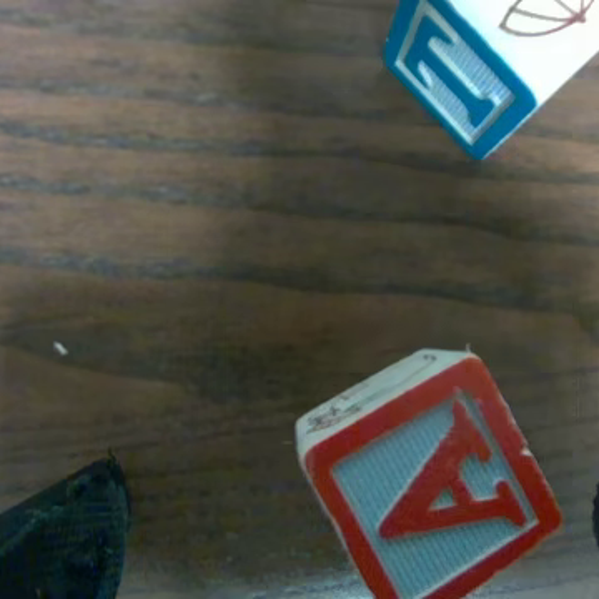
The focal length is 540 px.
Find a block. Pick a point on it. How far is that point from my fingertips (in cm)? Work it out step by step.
Where the fingertips would meet: at (358, 491), depth: about 9.5 cm
Block: at (416, 458), depth: about 7.6 cm
Ahead = object depth - fingertip depth = 7.6 - 9.5 = -1.9 cm
Right of the fingertips: about 0.8 cm
Down from the fingertips: about -1.2 cm
Distance = sqrt(ahead^2 + right^2 + down^2) = sqrt((-1.9)^2 + 0.8^2 + (-1.2)^2) = 2.4 cm
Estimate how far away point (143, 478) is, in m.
0.099
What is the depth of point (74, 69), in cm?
10.3
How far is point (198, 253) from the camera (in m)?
0.104
